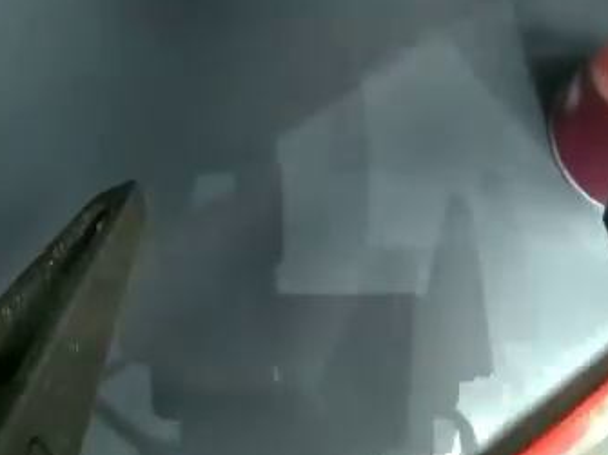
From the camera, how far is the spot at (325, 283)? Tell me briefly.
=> Maybe 18.4 cm.
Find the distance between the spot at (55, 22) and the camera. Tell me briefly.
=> Maybe 20.0 cm.
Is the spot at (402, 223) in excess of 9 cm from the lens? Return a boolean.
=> True
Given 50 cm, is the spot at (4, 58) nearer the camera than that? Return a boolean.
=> True
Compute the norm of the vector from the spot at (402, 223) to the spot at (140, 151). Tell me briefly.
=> approx 8.6 cm
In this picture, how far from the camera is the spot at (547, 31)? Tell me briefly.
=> About 20.3 cm from the camera.
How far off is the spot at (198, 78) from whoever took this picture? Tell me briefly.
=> Its depth is about 19.7 cm.
